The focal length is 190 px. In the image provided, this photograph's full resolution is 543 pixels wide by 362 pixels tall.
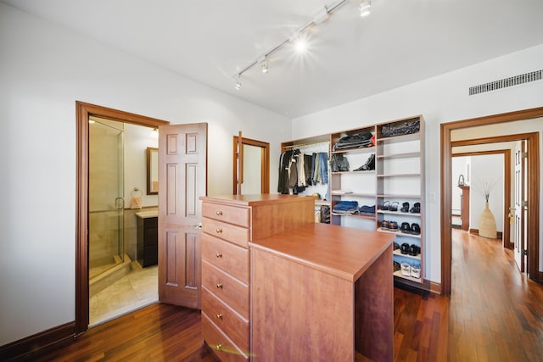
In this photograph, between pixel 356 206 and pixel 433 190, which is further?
pixel 356 206

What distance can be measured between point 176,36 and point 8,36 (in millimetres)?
1245

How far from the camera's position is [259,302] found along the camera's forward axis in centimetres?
110

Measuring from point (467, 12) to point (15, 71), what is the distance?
12.1 ft

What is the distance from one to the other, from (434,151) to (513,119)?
0.71 meters

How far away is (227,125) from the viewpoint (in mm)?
2990

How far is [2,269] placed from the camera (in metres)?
1.48

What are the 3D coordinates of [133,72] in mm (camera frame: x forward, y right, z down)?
(2107, -1526, -1202)

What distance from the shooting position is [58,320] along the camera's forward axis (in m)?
1.69

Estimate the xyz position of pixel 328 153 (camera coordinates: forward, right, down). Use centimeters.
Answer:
(353, 106, -52)

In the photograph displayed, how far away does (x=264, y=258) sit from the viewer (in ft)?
3.50

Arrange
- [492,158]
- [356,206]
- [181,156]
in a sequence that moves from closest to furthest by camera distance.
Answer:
[181,156] → [356,206] → [492,158]

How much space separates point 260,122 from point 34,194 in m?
2.86

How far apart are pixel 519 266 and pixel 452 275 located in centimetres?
118

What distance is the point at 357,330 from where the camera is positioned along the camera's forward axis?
1.29 meters

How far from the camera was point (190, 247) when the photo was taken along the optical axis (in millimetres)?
2191

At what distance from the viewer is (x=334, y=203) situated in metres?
3.33

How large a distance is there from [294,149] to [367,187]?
156 cm

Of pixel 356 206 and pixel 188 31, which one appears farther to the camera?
pixel 356 206

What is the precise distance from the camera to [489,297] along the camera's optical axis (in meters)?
2.28

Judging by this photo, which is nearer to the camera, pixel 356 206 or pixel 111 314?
pixel 111 314

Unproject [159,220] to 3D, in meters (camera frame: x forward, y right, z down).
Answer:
(2.27, -1.34, 0.47)

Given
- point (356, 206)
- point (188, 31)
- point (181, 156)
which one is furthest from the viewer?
point (356, 206)
